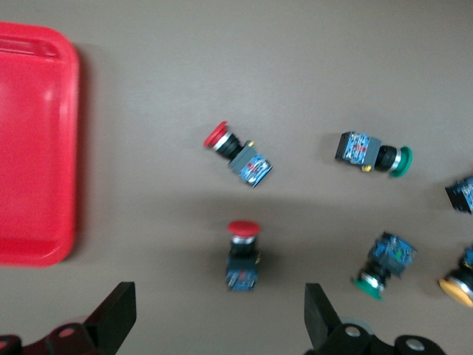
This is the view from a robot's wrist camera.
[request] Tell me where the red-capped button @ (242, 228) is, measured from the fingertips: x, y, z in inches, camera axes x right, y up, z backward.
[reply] (0.6, 0.3, -6.6)
